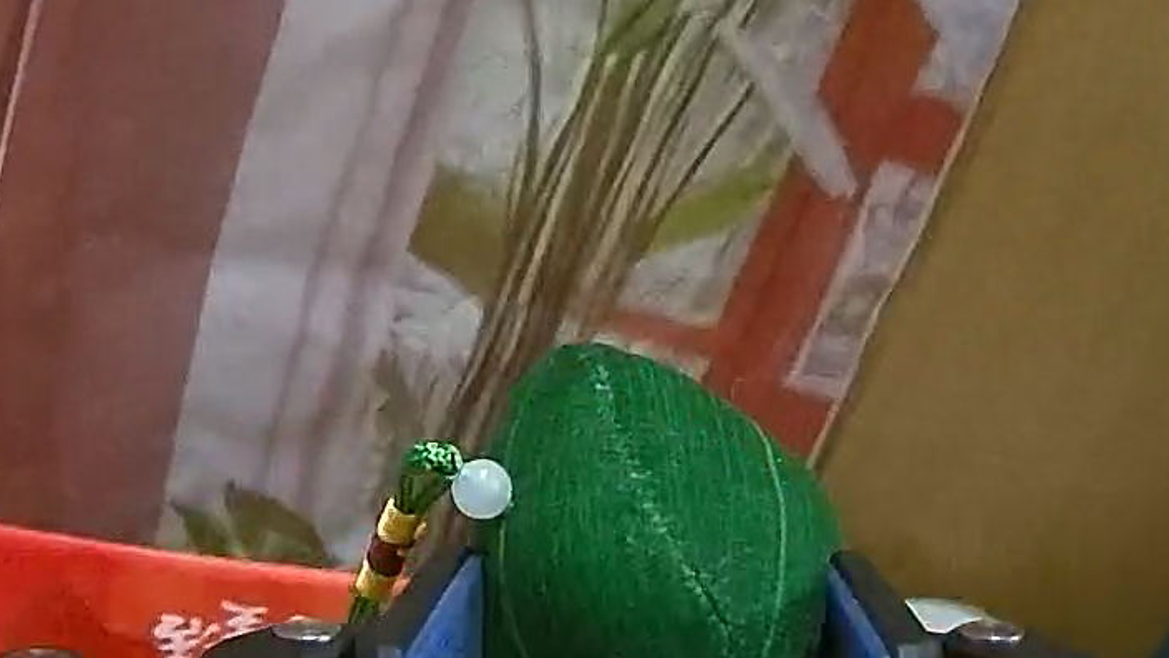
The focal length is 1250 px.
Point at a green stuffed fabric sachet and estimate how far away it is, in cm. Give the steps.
Location: (662, 552)
Edges: (488, 570), (822, 610)
Size in pixels = sqrt((822 - 488)^2 + (610 - 570)^2) = 336 px
Physical size ≈ 3.7 cm
Depth = focal length * physical size / size in pixels = 1250 * 3.7 / 336 = 13.8 cm
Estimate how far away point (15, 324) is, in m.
0.532
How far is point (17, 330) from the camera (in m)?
0.534
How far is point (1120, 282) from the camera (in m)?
0.720
